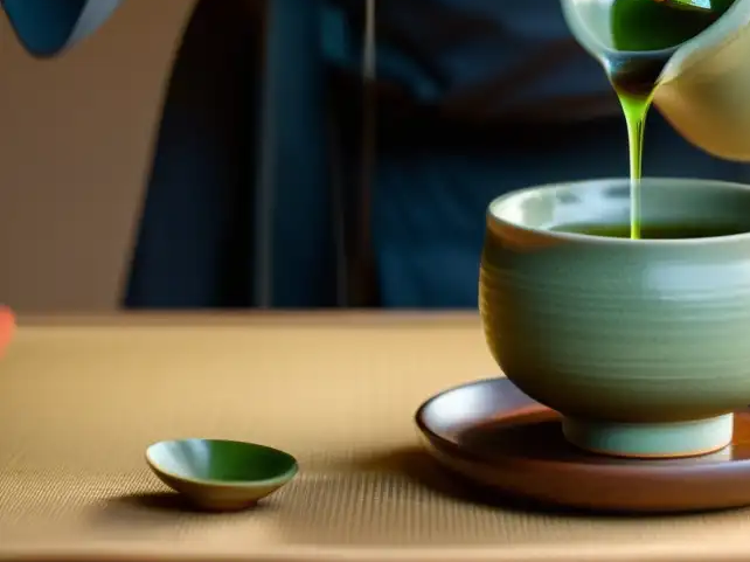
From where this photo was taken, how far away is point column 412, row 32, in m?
1.415
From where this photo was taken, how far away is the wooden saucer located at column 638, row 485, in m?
0.970
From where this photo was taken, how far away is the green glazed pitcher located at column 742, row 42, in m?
1.097
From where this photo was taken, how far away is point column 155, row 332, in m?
1.259
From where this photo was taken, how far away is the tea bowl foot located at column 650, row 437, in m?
1.016
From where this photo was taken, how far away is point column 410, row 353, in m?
1.225
